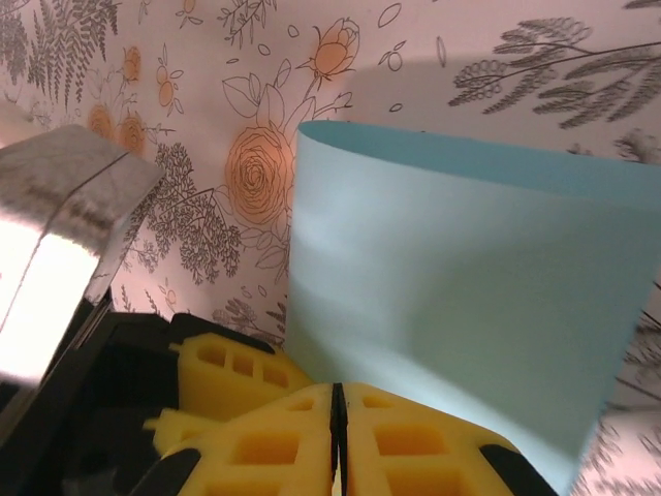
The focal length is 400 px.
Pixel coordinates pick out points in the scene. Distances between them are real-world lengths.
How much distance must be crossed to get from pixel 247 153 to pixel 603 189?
12.4 cm

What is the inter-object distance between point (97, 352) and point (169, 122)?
0.12 metres

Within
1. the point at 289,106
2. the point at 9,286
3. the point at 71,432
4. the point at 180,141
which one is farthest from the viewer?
the point at 180,141

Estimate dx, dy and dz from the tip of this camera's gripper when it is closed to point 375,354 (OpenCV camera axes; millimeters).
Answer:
(13, 0, 41)

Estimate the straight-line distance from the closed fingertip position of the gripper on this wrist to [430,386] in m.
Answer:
0.04

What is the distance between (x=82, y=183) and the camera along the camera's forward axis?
78mm

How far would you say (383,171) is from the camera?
0.12m

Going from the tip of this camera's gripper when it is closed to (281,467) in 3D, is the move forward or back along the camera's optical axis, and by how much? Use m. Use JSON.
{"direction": "back", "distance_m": 0.035}

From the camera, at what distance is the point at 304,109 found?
0.470 feet

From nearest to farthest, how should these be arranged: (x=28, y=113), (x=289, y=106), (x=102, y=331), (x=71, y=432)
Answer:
1. (x=71, y=432)
2. (x=102, y=331)
3. (x=289, y=106)
4. (x=28, y=113)

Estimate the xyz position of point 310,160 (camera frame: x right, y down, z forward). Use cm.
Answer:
(-0.8, -2.9, 13.4)

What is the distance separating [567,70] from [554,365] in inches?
2.77

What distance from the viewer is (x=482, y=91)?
0.10 meters

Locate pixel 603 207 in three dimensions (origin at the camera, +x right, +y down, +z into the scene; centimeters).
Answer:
(5.9, -0.9, 8.7)

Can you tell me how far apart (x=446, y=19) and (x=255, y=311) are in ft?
0.41

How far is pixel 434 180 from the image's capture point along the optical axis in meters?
0.11

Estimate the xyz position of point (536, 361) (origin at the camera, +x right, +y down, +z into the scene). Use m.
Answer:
(0.051, 0.029, 0.101)

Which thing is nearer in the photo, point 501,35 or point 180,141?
point 501,35

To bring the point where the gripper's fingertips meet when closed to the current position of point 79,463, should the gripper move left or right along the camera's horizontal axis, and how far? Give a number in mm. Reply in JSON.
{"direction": "left", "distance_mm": 59}

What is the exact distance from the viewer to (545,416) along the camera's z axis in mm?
101

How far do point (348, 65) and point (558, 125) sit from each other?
6.7 centimetres

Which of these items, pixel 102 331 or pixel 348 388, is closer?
pixel 348 388

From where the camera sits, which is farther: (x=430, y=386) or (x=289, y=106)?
(x=289, y=106)

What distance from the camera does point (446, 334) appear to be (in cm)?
11.7

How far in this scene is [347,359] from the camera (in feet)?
0.47

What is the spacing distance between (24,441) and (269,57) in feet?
0.45

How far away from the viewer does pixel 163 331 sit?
132 millimetres
